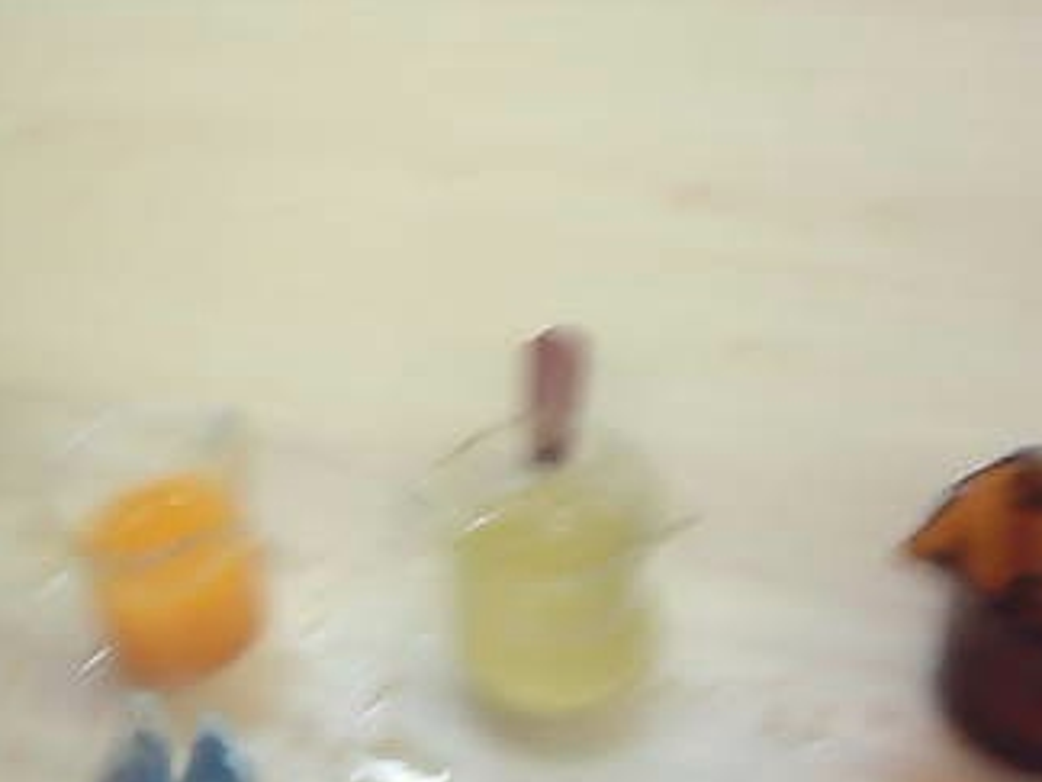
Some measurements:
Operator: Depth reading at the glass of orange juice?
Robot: 416 mm
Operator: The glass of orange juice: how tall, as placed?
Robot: 42 mm
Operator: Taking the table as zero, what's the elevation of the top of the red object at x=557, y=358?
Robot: 45 mm
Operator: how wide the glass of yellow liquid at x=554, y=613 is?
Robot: 54 mm
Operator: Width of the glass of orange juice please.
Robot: 50 mm
